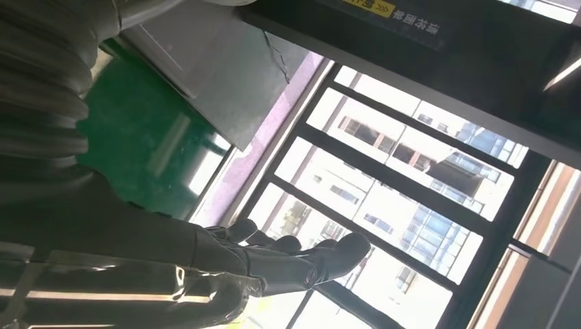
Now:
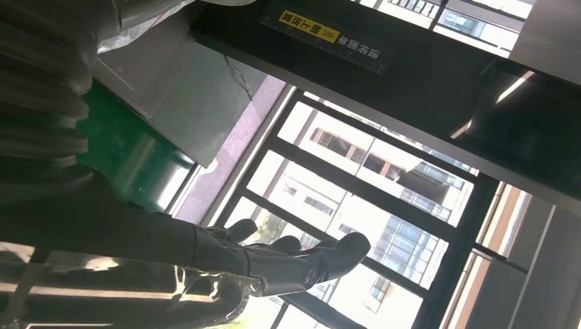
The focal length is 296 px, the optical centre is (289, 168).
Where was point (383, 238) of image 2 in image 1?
[409, 229]
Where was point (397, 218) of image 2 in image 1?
[425, 210]
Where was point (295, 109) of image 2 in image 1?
[325, 95]
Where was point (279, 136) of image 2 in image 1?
[307, 122]
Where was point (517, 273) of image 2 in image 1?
[559, 272]
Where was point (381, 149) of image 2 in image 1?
[411, 138]
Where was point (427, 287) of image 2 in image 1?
[457, 281]
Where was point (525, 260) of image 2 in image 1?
[569, 259]
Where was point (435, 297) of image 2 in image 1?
[465, 293]
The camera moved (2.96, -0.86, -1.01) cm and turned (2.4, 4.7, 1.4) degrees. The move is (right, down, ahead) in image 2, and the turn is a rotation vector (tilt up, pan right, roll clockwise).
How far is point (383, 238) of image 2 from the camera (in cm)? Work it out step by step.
Match in image 1: (409, 229)
Lens distortion: small
With the camera's turn undone = (409, 229) rotated by (-2.4, -4.7, -1.4) degrees = (384, 237)
Shift in x = 384 - 383 = 1 px, too small to triangulate
Depth by eye ≈ 261.2 cm
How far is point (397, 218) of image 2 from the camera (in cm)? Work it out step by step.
Match in image 1: (425, 210)
Lens distortion: small
With the camera's turn undone = (425, 210) rotated by (-2.4, -4.7, -1.4) degrees = (398, 218)
Shift in x = 398 - 397 = 1 px, too small to triangulate
Depth by eye ≈ 263.8 cm
